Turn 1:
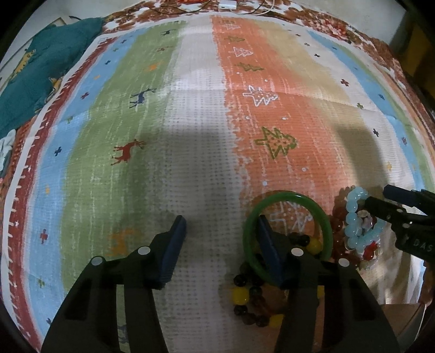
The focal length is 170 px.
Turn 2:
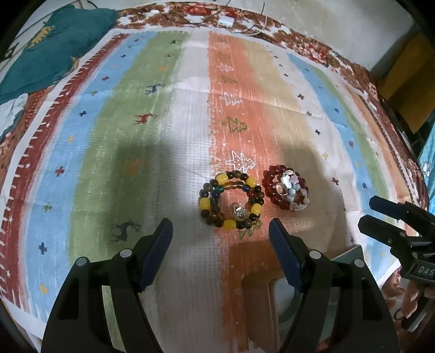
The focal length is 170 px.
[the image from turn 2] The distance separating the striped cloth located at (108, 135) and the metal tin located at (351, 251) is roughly 35.1 cm.
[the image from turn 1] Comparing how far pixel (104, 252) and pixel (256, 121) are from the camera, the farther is pixel (256, 121).
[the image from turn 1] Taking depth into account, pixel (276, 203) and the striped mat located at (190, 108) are 12.5 cm apart.
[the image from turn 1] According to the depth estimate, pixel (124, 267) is 6.1 cm from the camera.
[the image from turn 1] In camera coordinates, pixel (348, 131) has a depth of 16.3 cm.
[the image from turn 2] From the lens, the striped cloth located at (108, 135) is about 19.8 cm away.
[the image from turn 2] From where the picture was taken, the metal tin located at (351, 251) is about 13.6 cm away.
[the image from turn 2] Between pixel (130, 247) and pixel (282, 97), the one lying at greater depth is pixel (282, 97).
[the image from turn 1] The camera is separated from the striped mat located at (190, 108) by 16.1 cm.
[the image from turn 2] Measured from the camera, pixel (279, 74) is 38.4 cm away.
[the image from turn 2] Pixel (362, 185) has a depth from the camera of 28.5 cm.
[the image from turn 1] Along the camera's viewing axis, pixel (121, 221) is 11.5 cm out.
